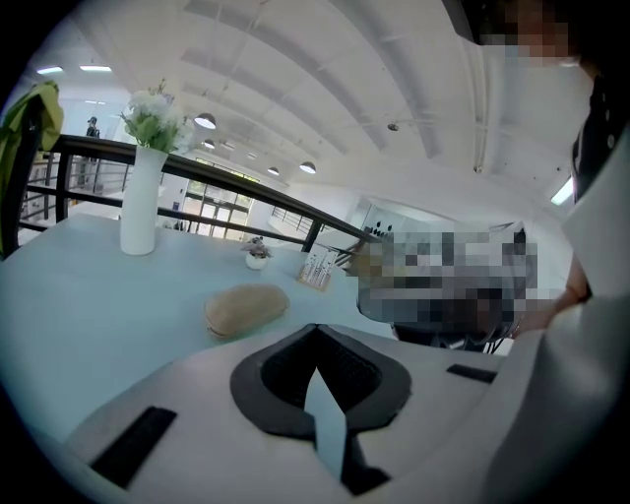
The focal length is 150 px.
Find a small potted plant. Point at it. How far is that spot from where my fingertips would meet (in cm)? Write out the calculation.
Where the fingertips would meet: pixel (325, 320), depth ≈ 11.0 cm
Small potted plant: pixel (259, 252), depth ≈ 40.6 cm
Ahead = object depth - fingertip depth = 40.6 - 11.0 = 29.6 cm
Right of the fingertips ≈ -16.6 cm
Down from the fingertips ≈ -5.2 cm
Straight-line distance = √(ahead² + right² + down²) = √(29.6² + (-16.6)² + (-5.2)²) = 34.3 cm
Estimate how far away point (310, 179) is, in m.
5.71
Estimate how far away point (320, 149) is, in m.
4.57
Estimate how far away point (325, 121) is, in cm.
325.3
